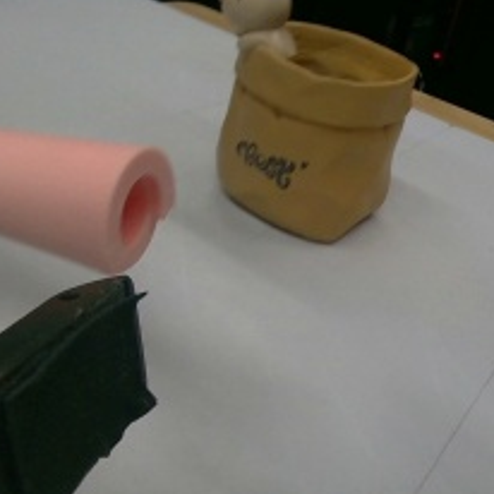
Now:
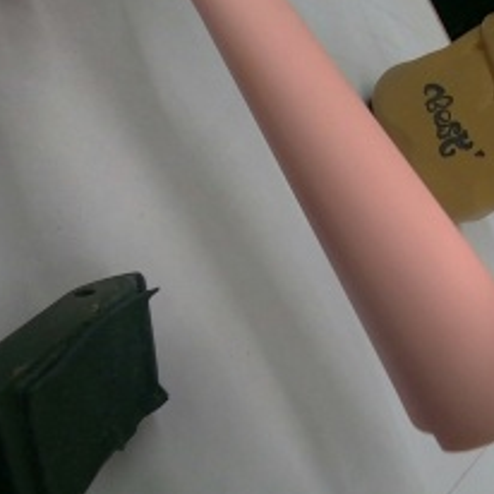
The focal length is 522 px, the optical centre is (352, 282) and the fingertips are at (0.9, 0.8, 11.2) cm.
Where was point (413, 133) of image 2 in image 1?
[255, 189]
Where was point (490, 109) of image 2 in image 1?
[281, 127]
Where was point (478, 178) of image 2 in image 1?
[322, 183]
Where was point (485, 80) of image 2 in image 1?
[262, 111]
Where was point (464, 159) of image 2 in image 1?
[299, 179]
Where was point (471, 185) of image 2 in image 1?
[325, 194]
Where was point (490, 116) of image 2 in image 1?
[285, 132]
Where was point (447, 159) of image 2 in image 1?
[289, 188]
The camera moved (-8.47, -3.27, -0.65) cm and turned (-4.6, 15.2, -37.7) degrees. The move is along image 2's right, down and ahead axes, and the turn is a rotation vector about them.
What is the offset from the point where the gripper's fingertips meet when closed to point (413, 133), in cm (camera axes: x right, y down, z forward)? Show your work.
Same point in image 1: (255, 189)
Lens distortion: small
Without the rotation = (255, 189) rotated by (4.6, -15.2, 37.7) degrees = (210, 49)
Parallax in x = 210 − 413 = -203 px
Pixels from centre = 210 − 352 = -142 px
Depth = (focal length × move right − pixels from centre × move ahead) ÷ parallax = (522 × (-8.47) − (-142) × (-0.65)) ÷ (-203) = (-4421.34 − 92.3) ÷ (-203) = -4513.64 ÷ (-203) = 22.2 cm
Right of the camera = (x − centre x) × depth ÷ focal length = (413 − 352) × 22.2 ÷ 522 = 2.6 cm
Down from the camera = (y − centre y) × depth ÷ focal length = (133 − 282) × 22.2 ÷ 522 = -6.3 cm
From the fingertips = (right, down, depth) − fingertips = (2.6, -6.3, 22.2) − (0.9, 0.8, 11.2) = (1.7, -7.1, 11.0) cm
Is that point where the fingertips would close? no
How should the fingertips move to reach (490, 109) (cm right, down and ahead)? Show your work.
Same point in image 1: (281, 127)
Lens distortion: small
Without the rotation = (281, 127) rotated by (4.6, -15.2, 37.7) degrees = (274, 17)
Parallax in x = 274 − 490 = -216 px
Pixels from centre = 274 − 352 = -78 px
Depth = (focal length × move right − pixels from centre × move ahead) ÷ parallax = (522 × (-8.47) − (-78) × (-0.65)) ÷ (-216) = (-4421.34 − 50.7) ÷ (-216) = -4472.04 ÷ (-216) = 20.7 cm
Right of the camera = (x − centre x) × depth ÷ focal length = (490 − 352) × 20.7 ÷ 522 = 5.5 cm
Down from the camera = (y − centre y) × depth ÷ focal length = (109 − 282) × 20.7 ÷ 522 = -6.9 cm
From the fingertips = (right, down, depth) − fingertips = (5.5, -6.9, 20.7) − (0.9, 0.8, 11.2) = (4.6, -7.7, 9.5) cm
Is that point where the fingertips would close? no
